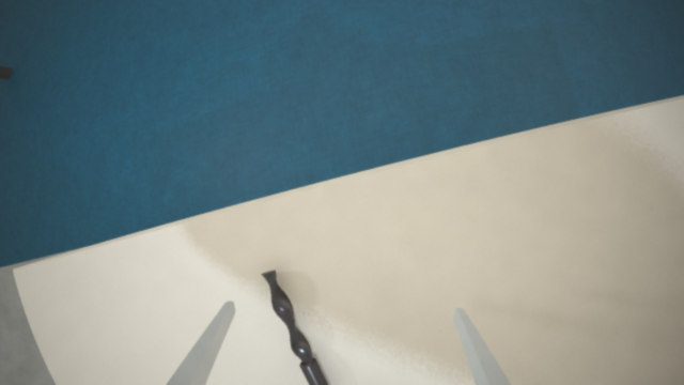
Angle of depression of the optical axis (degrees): 81°
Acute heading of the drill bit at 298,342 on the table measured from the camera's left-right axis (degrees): 70°
